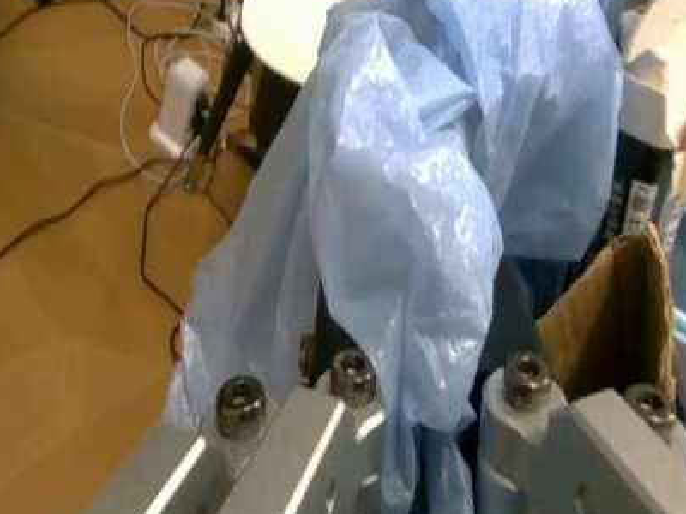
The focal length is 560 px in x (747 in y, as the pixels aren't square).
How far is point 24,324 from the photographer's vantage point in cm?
97.6

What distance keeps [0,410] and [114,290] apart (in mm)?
254

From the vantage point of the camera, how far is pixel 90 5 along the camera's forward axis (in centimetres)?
148.1

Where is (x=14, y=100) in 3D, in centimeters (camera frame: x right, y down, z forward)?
(-70.8, -25.5, 121.3)

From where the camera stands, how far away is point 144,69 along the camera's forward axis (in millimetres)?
1448

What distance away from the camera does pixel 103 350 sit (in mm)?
1014

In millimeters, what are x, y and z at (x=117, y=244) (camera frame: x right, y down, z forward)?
(-455, -20, 1140)

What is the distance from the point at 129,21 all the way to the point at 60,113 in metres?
0.363

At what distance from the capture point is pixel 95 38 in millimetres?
1424

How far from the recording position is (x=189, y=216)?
1261 mm

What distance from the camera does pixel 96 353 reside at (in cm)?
100.4

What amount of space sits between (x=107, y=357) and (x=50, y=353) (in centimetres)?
9.0

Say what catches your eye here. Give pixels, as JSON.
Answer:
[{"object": "crinkly light-blue bag", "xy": [410, 269]}]

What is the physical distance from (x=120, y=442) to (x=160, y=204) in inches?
17.35

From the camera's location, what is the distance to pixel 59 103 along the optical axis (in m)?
1.264
